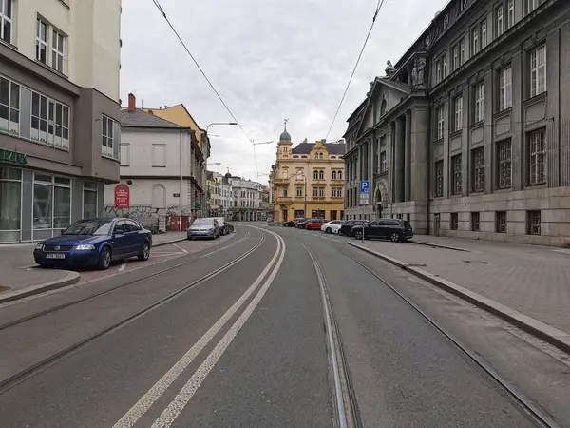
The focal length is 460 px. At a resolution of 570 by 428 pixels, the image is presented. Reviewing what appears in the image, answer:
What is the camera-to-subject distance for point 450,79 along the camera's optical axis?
34062mm

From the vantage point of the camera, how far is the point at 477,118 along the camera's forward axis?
1235 inches

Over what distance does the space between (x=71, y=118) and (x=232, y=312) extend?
19555 millimetres

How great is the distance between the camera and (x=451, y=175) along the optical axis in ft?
113

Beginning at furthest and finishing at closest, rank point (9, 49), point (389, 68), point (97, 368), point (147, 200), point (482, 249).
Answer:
point (389, 68), point (147, 200), point (482, 249), point (9, 49), point (97, 368)

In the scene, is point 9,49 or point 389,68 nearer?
point 9,49

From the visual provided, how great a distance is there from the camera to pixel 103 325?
647cm

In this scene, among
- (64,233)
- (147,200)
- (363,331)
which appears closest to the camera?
(363,331)

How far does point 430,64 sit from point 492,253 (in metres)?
25.4

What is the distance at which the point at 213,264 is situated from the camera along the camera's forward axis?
1478cm

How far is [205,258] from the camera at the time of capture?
17297mm

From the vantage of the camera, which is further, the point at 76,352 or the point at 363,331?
the point at 363,331

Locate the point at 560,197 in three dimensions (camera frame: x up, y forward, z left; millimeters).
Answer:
(794, 21938, -13138)

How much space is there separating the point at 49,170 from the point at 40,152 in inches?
35.1

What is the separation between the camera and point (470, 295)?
8797mm

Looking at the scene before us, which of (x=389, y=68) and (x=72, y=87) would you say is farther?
(x=389, y=68)

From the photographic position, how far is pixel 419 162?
38.9 m

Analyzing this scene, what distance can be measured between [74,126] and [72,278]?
1493 cm

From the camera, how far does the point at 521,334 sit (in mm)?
6309

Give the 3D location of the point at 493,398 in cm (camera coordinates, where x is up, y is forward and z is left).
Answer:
(-161, 400, -182)

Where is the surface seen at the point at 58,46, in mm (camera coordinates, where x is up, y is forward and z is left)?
(8050, 22047, 10877)

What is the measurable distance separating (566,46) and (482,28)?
10044mm

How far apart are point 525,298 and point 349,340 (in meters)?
4.56
